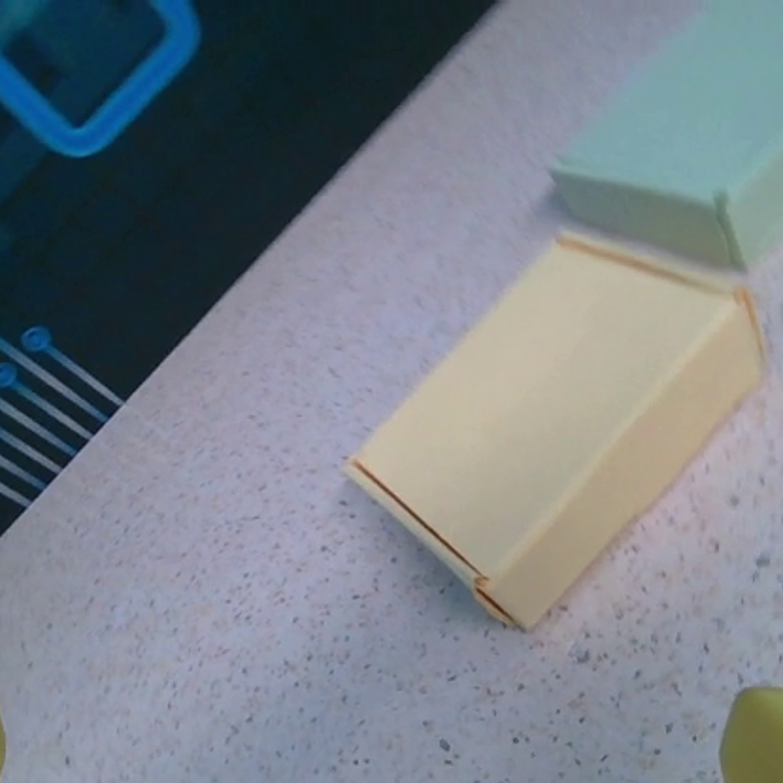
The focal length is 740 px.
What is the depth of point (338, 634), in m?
0.348
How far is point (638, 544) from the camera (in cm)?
28.8
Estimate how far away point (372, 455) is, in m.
0.339
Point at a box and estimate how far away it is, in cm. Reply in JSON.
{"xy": [582, 395], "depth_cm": 28.9}
